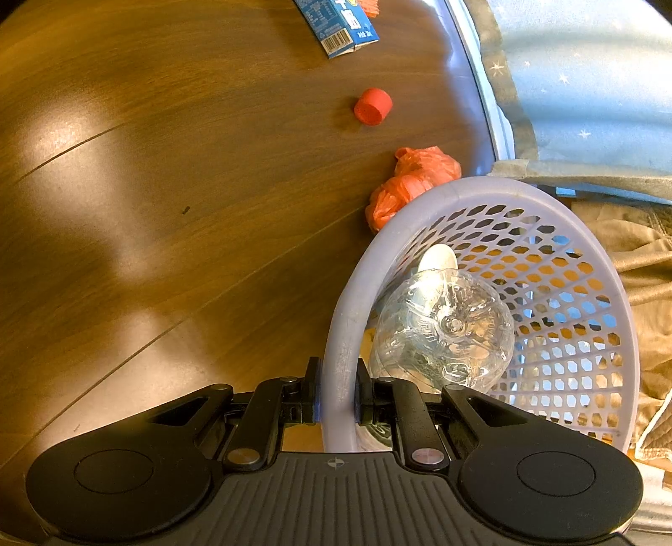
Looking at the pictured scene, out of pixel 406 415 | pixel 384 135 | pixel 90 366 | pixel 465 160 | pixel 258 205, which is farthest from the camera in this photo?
pixel 465 160

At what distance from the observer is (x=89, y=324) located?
0.147 m

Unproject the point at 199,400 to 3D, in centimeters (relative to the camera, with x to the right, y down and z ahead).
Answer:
(-3.6, 3.1, 7.5)

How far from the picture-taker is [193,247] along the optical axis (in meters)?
0.193

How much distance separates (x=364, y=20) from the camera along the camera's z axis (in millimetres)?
224

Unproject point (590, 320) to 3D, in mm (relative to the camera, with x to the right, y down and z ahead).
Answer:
(185, 25, 166)

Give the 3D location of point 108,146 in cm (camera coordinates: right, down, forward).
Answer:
(-13.8, -8.6, 14.3)

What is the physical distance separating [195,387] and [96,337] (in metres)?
0.079

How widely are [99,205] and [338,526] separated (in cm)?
19.7

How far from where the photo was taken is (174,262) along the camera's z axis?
18.5 centimetres

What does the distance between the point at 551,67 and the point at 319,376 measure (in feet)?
2.126

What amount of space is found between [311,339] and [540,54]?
2.077 feet

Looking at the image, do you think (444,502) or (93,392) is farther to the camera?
(93,392)

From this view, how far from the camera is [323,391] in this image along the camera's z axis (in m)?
0.100

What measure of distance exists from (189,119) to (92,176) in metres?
0.077

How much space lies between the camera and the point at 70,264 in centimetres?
13.7

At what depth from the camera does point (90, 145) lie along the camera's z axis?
0.440 ft

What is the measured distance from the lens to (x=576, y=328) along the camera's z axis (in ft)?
0.596

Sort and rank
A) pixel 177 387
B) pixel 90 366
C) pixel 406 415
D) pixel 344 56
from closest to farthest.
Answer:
pixel 406 415 < pixel 90 366 < pixel 177 387 < pixel 344 56

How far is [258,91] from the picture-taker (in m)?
0.209

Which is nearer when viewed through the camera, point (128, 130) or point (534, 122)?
point (128, 130)

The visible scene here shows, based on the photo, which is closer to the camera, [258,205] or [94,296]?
[94,296]

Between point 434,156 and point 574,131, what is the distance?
0.446 meters
